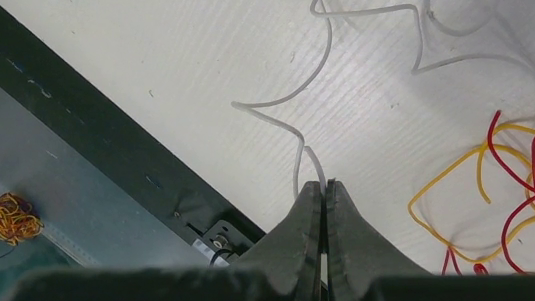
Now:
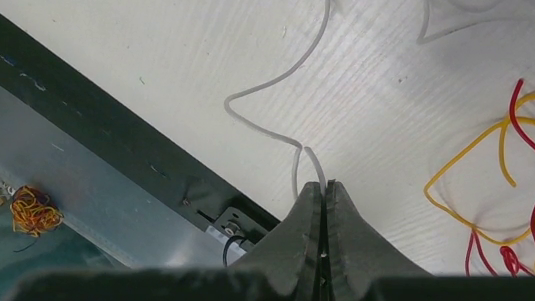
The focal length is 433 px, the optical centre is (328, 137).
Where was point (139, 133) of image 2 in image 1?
[139, 144]
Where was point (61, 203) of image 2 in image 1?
[43, 212]
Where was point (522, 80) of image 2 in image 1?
[500, 111]
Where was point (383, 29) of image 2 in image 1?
[381, 60]
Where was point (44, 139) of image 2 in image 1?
[39, 146]
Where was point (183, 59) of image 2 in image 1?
[194, 76]
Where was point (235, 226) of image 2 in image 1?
[224, 239]
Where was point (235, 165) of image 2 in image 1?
[231, 178]
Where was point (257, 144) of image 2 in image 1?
[255, 159]
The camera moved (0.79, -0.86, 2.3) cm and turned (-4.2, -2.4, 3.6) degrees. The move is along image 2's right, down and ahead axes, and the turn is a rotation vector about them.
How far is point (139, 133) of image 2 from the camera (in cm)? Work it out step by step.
Same point in image 1: (139, 144)
Lens distortion: small
Without the rotation = (139, 144) rotated by (4.2, 2.4, -3.6) degrees = (160, 124)
Disparity in x = 160 − 139 = 21 px
Pixels from centre = 160 − 328 = -168 px
Depth = (focal length × move right − pixels from centre × move ahead) ÷ disparity = (433 × 0.79 − (-168) × 2.3) ÷ 21 = (342.07 − (-386.4)) ÷ 21 = 728.47 ÷ 21 = 34.7 cm
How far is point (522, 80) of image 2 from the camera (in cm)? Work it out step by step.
Same point in image 1: (500, 111)
Lens distortion: small
Without the rotation = (500, 111) rotated by (4.2, 2.4, -3.6) degrees = (520, 67)
Disparity in y = 67 − 80 = -13 px
Pixels from centre = 67 − 137 = -70 px
Depth = (focal length × move down − pixels from centre × move ahead) ÷ disparity = (433 × (-0.86) − (-70) × 2.3) ÷ (-13) = (-372.38 − (-161)) ÷ (-13) = -211.38 ÷ (-13) = 16.3 cm
